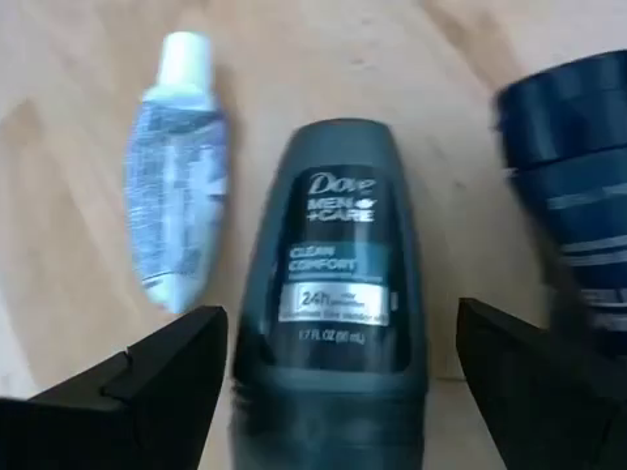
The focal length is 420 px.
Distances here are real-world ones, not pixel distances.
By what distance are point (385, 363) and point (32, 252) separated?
150mm

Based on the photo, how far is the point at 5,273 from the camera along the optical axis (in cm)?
16.8

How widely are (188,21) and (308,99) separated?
61 mm

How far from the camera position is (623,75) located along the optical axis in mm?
81

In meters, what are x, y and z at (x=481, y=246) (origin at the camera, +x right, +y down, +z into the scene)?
(0.048, 0.003, 0.121)

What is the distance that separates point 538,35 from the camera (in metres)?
0.125

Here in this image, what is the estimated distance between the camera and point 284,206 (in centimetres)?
10.8

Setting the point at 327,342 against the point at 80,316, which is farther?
the point at 80,316

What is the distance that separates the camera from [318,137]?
11.4 centimetres

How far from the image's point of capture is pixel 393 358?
3.58 inches

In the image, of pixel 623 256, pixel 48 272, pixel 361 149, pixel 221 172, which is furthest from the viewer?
pixel 48 272

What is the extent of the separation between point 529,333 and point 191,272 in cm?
8.9

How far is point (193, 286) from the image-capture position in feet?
0.407

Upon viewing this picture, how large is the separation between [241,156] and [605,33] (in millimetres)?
114

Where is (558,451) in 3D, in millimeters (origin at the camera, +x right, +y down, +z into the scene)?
(41, 36, 70)

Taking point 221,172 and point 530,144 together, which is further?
point 221,172

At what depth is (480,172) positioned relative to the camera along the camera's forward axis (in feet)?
0.407

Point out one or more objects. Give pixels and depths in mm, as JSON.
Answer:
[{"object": "dark oblong roll-on bottle", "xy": [332, 280], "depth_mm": 95}, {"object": "dark blue striped tube", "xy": [593, 196], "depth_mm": 82}, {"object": "blue-and-white tube", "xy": [179, 171], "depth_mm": 131}]
